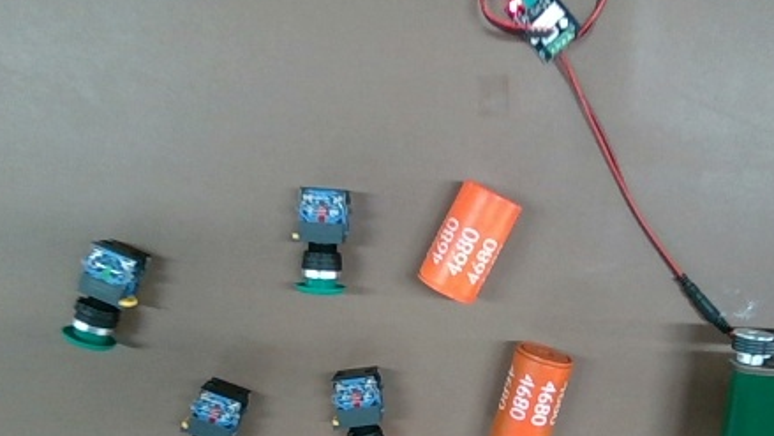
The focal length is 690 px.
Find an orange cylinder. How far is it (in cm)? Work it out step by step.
Pixel: (480, 221)
Opposite edges: (443, 294), (493, 193)
Size in pixels = sqrt((493 - 443)**2 + (294 - 193)**2) = 113 px
Real size ~ 8.0 cm
Depth = focal length * real size / size in pixels = 690 * 8.0 / 113 = 48.8 cm
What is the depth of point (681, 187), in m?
0.519
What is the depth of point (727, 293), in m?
0.536
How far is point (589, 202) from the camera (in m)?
0.521
